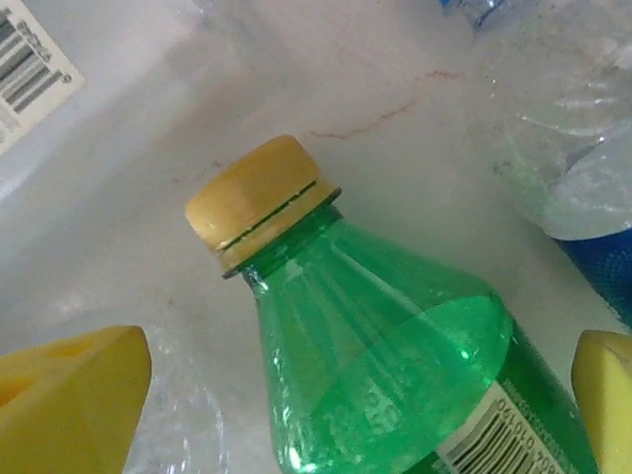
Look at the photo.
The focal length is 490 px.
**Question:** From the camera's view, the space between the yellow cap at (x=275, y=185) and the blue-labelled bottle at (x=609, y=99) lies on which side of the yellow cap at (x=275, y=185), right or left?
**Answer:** right

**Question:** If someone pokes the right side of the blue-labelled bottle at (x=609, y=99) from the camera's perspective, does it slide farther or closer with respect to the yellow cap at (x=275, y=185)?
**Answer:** closer

